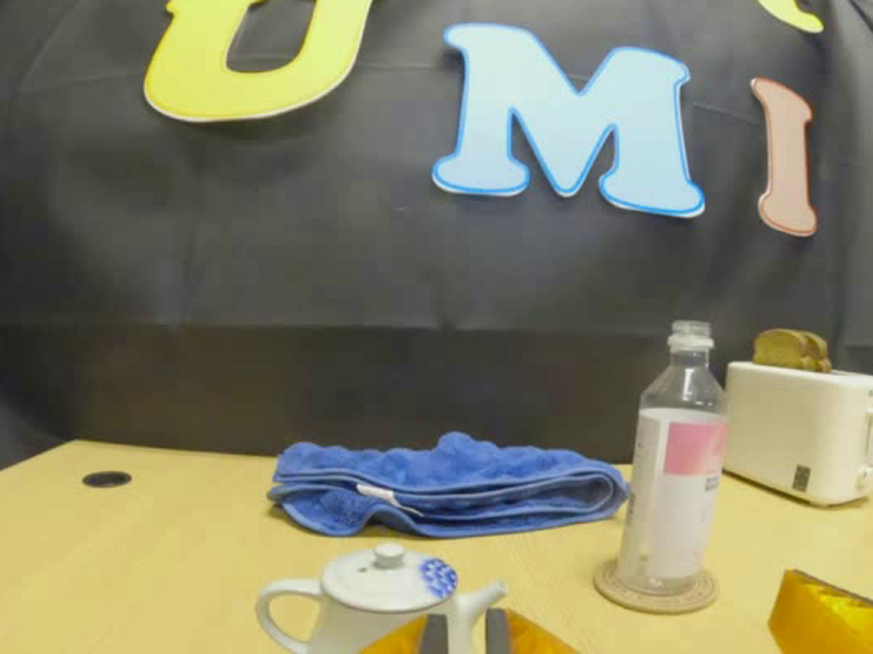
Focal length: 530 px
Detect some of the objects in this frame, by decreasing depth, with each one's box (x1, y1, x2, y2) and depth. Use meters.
1. pink letter: [751, 77, 817, 237]; 0.642 m
2. blue letter: [433, 23, 705, 217]; 0.603 m
3. blue towel: [268, 432, 628, 537]; 0.461 m
4. clear plastic bottle: [614, 321, 726, 596]; 0.300 m

